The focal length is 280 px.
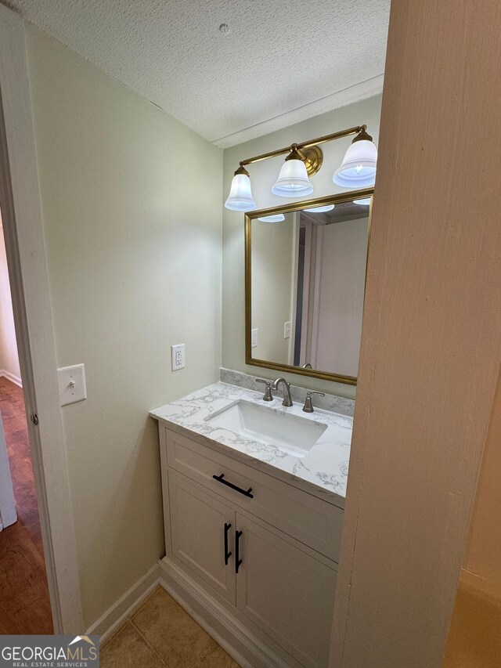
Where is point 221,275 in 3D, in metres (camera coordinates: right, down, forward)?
(-0.16, -0.33, 1.58)

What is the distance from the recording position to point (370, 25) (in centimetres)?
80

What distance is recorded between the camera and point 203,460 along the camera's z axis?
44.1 inches

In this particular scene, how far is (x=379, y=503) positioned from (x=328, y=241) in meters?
1.07

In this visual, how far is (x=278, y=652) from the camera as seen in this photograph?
3.38ft

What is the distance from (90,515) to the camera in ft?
3.56

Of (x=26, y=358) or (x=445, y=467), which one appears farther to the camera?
(x=26, y=358)

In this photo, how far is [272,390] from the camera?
1.42 meters

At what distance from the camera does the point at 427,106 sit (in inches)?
13.5

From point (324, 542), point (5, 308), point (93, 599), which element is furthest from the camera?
point (5, 308)

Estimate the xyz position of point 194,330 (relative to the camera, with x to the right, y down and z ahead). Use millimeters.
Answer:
(-291, -16, 1452)

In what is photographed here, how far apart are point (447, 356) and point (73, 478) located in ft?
4.02

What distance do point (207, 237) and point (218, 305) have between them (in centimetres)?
37

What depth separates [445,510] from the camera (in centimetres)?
38

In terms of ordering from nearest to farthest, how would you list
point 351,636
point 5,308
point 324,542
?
point 351,636 → point 324,542 → point 5,308

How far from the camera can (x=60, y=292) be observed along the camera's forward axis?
3.04 ft

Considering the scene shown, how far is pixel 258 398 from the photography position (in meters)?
1.44

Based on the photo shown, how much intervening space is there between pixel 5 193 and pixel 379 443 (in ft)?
3.71

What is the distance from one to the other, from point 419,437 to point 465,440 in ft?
0.17

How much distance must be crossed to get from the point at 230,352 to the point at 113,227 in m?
0.86

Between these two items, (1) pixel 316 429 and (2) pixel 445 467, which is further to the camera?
(1) pixel 316 429

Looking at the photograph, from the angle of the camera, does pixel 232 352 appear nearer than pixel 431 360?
No

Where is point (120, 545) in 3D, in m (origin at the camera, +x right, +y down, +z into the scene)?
(-0.56, 0.92, 1.21)
